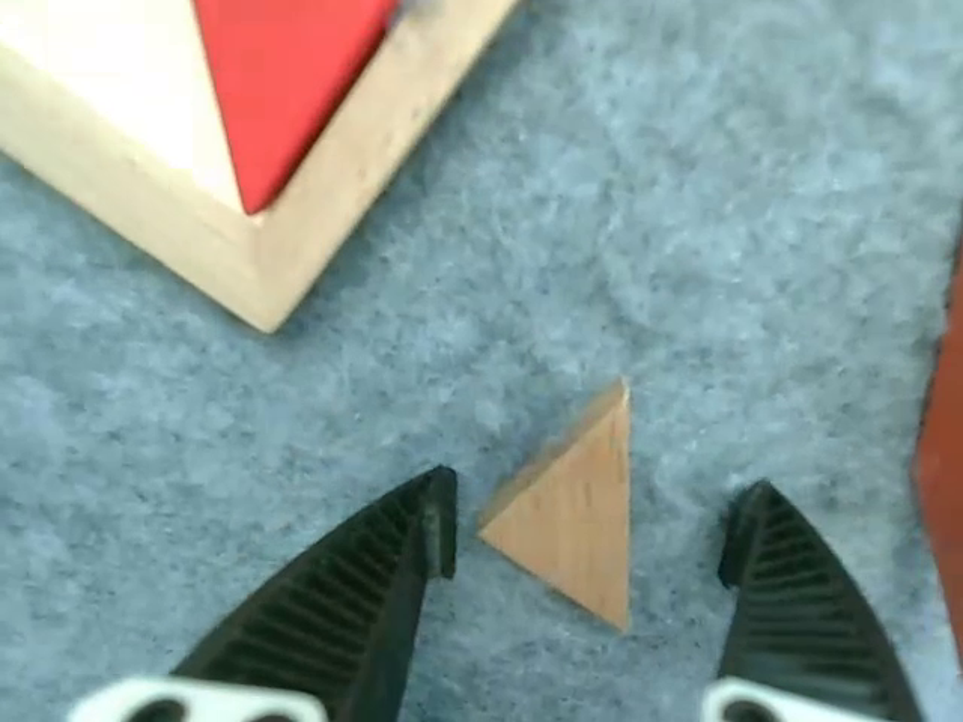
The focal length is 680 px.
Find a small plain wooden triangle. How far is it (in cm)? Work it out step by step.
Pixel: (580, 518)
Edge pixels: (486, 505), (629, 505)
Size in the image = 629 - 486 = 143 px
True size ≈ 2.4 cm
Depth = focal length × true size / size in the image = 680 × 2.4 / 143 = 11.4 cm
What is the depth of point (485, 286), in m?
0.10
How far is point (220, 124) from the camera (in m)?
0.09
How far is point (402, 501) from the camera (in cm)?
10.8
